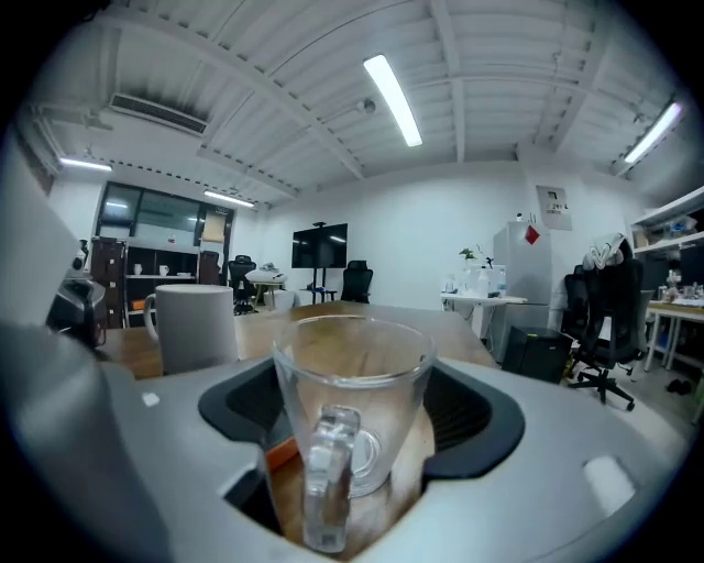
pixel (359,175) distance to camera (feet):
9.4
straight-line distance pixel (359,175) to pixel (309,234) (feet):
4.9
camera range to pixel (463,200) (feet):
7.0
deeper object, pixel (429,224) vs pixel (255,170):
pixel (255,170)
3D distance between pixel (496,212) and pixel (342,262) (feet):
8.2
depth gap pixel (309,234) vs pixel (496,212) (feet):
4.1
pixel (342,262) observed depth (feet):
9.0
